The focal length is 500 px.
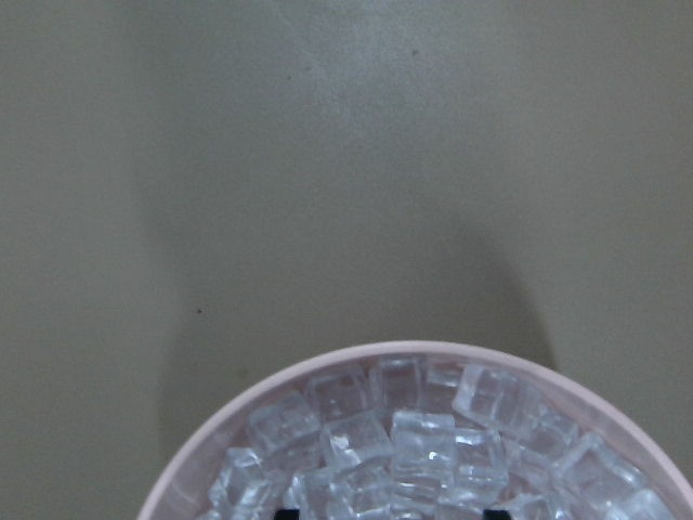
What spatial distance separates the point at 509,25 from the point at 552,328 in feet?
0.51

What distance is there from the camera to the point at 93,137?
0.27 meters

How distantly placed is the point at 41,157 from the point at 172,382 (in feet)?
0.46

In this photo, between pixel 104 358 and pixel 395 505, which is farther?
pixel 104 358

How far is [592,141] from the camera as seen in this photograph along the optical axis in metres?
0.25

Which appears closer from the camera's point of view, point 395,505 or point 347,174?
point 395,505

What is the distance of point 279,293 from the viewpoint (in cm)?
26.2

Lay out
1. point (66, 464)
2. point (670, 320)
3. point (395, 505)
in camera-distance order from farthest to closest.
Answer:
1. point (66, 464)
2. point (670, 320)
3. point (395, 505)

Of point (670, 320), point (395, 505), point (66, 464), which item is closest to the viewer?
point (395, 505)

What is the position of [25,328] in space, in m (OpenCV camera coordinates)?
(-0.175, 0.038, 0.271)

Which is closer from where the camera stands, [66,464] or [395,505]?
[395,505]

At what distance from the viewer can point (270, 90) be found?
0.862 ft

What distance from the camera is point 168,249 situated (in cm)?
26.6

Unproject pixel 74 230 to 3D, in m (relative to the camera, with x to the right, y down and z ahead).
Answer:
(-0.148, -0.015, 0.270)

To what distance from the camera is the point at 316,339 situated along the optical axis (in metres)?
0.26

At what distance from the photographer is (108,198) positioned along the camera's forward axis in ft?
0.88

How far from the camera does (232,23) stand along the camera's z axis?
0.26 m

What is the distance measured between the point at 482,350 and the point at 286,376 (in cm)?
9.8

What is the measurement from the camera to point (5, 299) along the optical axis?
0.893 ft

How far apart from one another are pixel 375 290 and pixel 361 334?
2.4 centimetres

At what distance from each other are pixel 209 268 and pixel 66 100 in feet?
0.40

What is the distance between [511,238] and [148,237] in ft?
0.62

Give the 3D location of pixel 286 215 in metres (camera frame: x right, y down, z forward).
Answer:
(-0.032, -0.023, 0.262)
